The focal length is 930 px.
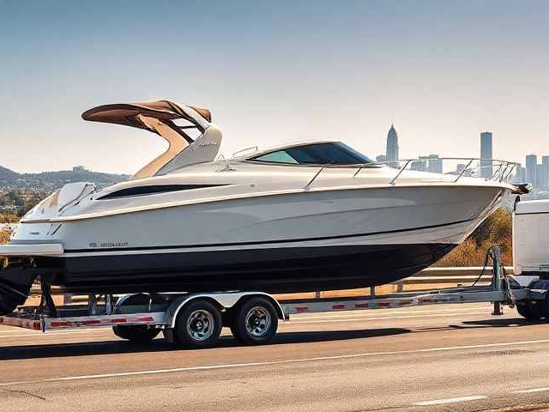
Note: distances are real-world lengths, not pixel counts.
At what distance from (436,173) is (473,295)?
7.93ft

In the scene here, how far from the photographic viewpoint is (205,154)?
15.9 metres

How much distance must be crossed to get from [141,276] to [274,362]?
3.30 meters

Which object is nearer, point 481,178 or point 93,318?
point 93,318

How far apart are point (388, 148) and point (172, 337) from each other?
5631 cm

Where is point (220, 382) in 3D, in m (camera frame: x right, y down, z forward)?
(-0.62, 2.00, 10.54)

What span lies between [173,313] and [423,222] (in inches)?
203

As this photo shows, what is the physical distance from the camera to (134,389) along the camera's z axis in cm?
1004

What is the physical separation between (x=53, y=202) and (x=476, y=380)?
772 cm

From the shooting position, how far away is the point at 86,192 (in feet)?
48.9

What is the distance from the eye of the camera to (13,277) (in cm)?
1416

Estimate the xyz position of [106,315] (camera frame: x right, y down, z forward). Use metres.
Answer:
(-2.53, 1.65, 13.98)

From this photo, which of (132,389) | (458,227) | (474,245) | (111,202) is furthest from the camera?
(474,245)

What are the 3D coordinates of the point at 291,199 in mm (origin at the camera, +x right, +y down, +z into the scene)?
(280, -108, 15532)

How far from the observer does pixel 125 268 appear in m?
14.5

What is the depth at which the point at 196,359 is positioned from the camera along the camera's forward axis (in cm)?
1281

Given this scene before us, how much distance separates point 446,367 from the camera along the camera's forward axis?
1165cm

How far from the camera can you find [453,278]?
25592 mm

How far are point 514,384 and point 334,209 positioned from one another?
6162mm

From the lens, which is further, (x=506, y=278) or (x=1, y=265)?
(x=506, y=278)

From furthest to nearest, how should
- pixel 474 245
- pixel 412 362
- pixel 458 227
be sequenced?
pixel 474 245
pixel 458 227
pixel 412 362

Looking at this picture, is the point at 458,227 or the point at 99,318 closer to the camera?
the point at 99,318

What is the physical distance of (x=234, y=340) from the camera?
1556cm
